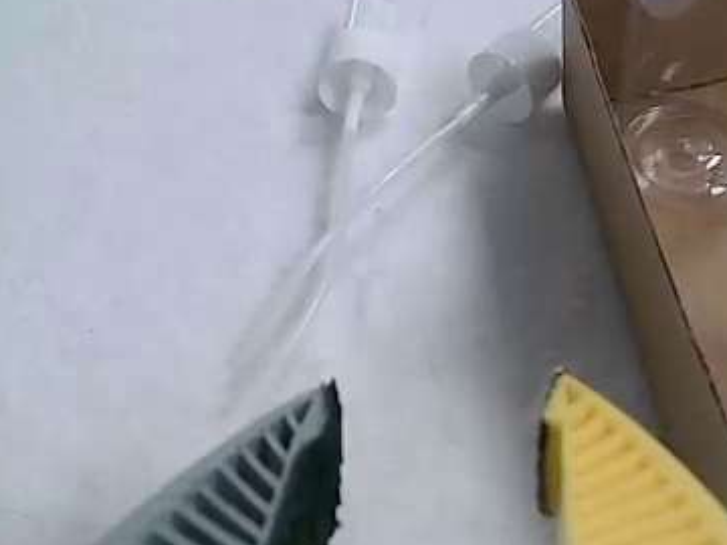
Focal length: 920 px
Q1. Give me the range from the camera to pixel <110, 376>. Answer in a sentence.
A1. The distance between the lens and pixel <110, 376> is 8.7 inches.

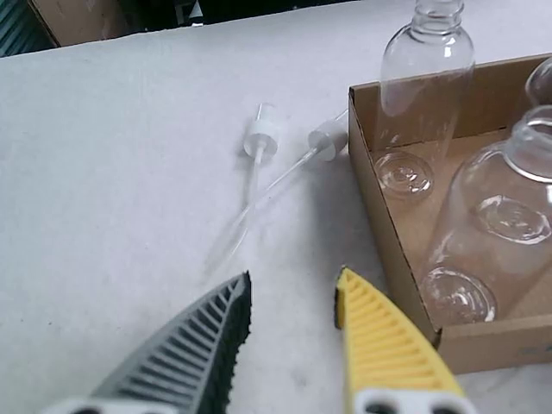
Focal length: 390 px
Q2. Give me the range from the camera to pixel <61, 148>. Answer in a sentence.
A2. The distance between the lens and pixel <61, 148> is 11.0 inches.

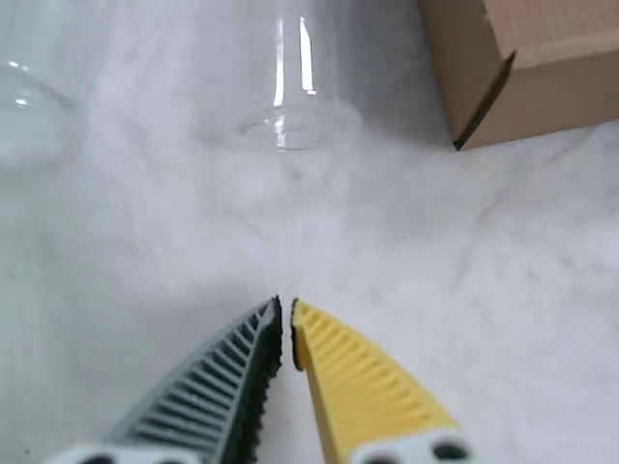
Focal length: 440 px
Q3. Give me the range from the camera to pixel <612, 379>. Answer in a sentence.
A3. The distance between the lens and pixel <612, 379> is 6.5 inches.

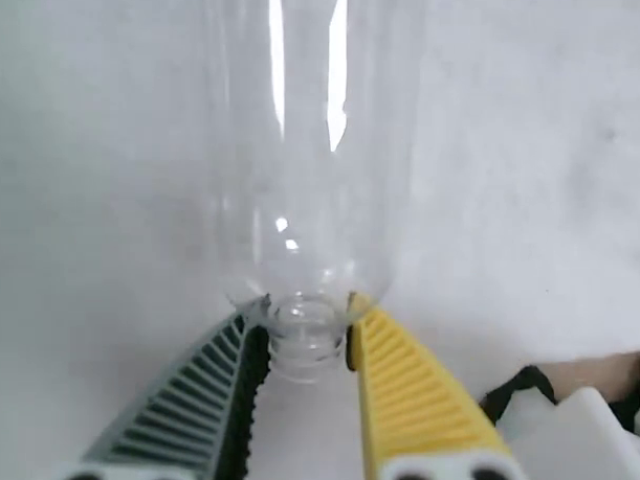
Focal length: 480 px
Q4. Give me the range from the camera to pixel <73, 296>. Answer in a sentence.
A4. The distance between the lens and pixel <73, 296> is 7.2 inches.

